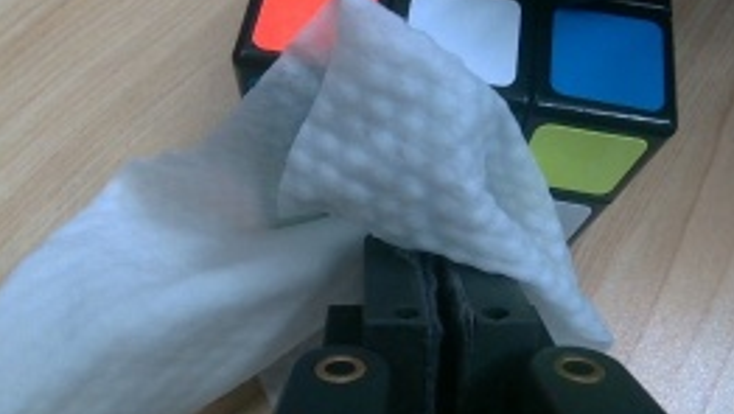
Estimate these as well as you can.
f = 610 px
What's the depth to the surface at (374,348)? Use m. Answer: 0.067 m
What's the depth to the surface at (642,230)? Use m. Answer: 0.131 m
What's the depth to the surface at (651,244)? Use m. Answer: 0.130 m
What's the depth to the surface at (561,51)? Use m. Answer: 0.093 m
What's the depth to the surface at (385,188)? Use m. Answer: 0.080 m
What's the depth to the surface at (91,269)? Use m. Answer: 0.083 m
